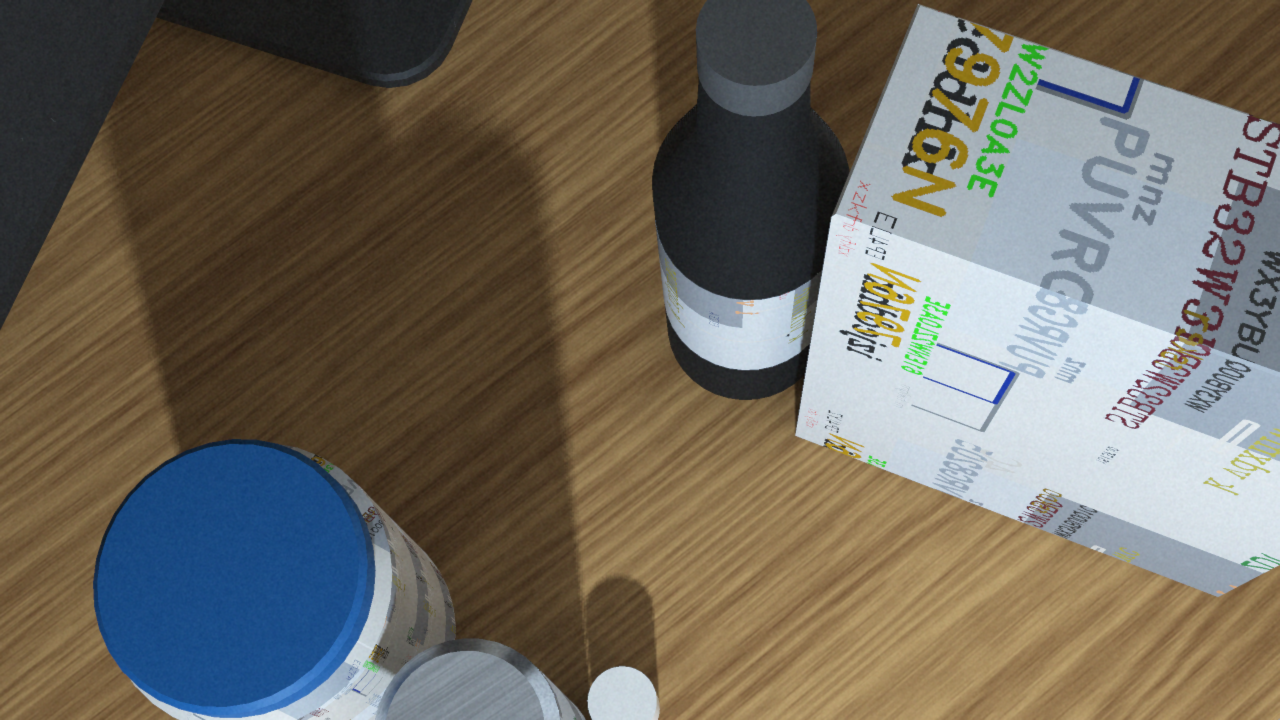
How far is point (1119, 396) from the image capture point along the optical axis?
432 millimetres

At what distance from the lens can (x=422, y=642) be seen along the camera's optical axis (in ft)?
1.72

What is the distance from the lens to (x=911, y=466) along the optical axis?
578 mm

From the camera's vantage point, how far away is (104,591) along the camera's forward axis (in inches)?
17.88

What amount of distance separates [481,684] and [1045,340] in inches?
7.11

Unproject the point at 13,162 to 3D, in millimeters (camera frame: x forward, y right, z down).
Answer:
(525, -205, -65)

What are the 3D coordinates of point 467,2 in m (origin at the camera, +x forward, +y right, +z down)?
(0.657, -0.071, -0.146)

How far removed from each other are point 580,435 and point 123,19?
8.71 inches

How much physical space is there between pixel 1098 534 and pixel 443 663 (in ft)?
0.80

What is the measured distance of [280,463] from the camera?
18.22 inches

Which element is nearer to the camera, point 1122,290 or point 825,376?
point 1122,290

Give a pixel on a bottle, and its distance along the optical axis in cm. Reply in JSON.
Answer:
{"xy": [747, 201], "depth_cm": 45.2}

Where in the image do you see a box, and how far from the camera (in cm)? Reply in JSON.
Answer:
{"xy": [1060, 303], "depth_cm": 39.0}

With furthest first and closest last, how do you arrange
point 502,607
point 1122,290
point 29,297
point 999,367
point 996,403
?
point 29,297 → point 502,607 → point 996,403 → point 999,367 → point 1122,290

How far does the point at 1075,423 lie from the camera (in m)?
0.47

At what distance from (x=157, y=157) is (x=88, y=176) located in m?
0.03

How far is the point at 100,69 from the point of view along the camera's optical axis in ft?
1.83

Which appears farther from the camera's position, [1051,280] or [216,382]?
[216,382]

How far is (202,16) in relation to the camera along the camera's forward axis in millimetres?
658
